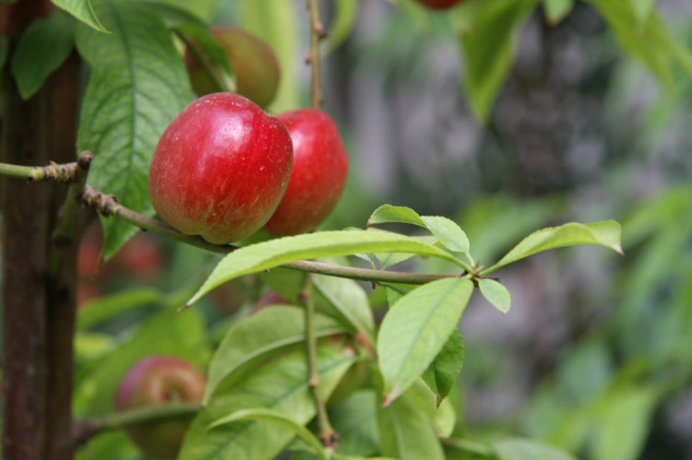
Query: From the camera, how far is the green leaf at column 313, row 251, in centimeters? Just the number.
Result: 49.3
Query: In this picture, how far from the camera is the point at column 182, row 176, in centimeters? Just the number.
Result: 57.1
Query: depth from camera for the point at column 326, row 168
I need it in centimeters. Just the number.
Result: 65.8
Query: The point at column 102, row 3 is how far from the camera, in centimeters? Just the number.
Result: 71.6
Query: How far does the camera sit from the point at column 394, row 379, in centimeters? Just the number.
Result: 47.2
